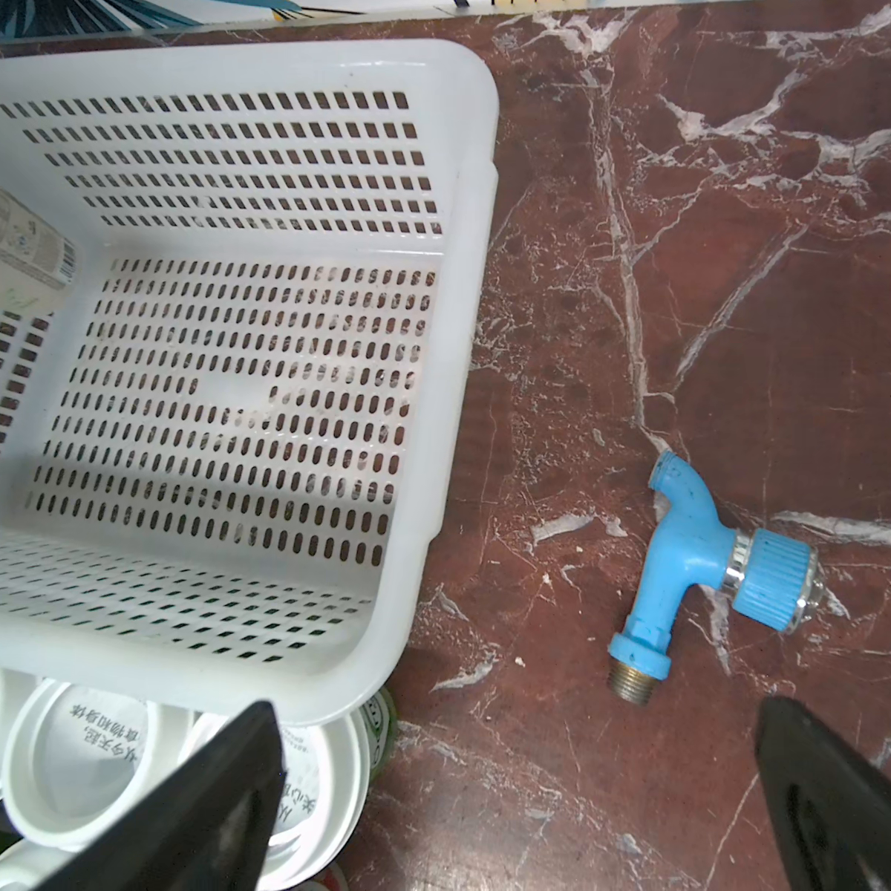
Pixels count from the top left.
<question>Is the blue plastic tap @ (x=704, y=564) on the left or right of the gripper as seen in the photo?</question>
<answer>Going by the photo, right.</answer>
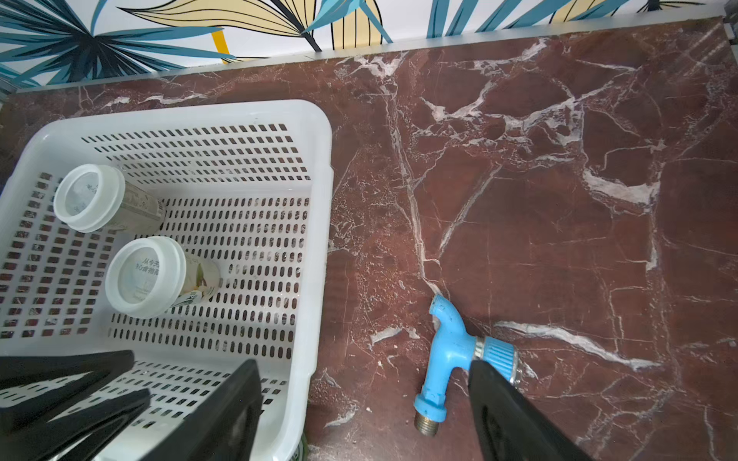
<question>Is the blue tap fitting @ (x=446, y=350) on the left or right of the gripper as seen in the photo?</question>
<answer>Going by the photo, right.</answer>
